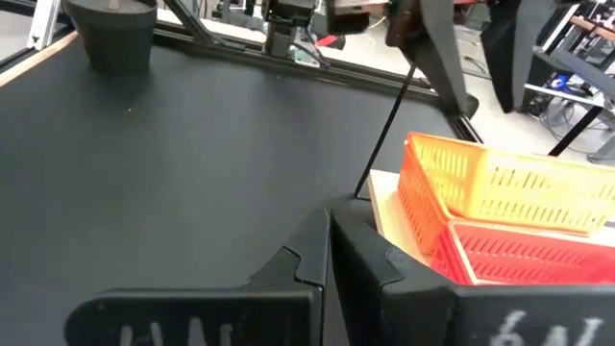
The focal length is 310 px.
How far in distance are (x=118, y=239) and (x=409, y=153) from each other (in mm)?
283

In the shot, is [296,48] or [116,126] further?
[296,48]

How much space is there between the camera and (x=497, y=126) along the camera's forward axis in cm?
248.3

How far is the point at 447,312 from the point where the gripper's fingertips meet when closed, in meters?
0.070

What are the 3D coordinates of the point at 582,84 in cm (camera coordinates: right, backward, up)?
(244.1, -274.5, 77.4)

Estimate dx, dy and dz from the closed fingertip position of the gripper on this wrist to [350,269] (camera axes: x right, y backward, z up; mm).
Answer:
(1, 29, -7)

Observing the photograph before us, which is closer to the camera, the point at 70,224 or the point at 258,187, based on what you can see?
the point at 70,224

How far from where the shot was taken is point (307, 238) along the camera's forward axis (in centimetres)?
8.0

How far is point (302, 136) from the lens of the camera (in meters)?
0.462

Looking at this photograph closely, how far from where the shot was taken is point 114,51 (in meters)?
0.445

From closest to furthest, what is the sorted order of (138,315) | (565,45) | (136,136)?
(138,315), (136,136), (565,45)

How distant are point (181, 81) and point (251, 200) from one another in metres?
0.274

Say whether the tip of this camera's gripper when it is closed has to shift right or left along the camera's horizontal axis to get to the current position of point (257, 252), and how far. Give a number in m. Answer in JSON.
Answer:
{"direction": "left", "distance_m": 0.058}

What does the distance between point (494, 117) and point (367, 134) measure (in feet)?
8.496

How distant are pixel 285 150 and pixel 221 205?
0.431 ft

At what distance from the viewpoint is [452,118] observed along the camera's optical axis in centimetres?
61.8

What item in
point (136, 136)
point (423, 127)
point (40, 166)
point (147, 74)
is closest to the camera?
point (40, 166)

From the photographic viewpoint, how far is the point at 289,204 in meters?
0.356

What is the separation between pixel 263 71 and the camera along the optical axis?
59.1cm

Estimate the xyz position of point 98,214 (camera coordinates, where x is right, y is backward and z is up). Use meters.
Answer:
(-0.195, -0.292, -0.040)

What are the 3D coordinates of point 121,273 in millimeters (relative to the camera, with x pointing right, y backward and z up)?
(-152, -256, -84)

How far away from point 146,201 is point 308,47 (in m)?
0.443

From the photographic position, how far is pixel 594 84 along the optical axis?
2481mm

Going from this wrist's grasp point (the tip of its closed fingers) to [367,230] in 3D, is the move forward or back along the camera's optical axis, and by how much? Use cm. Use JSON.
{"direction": "back", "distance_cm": 2.2}

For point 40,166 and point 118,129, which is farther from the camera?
point 118,129

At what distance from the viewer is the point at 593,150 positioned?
2.498 meters

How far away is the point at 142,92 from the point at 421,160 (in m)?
0.397
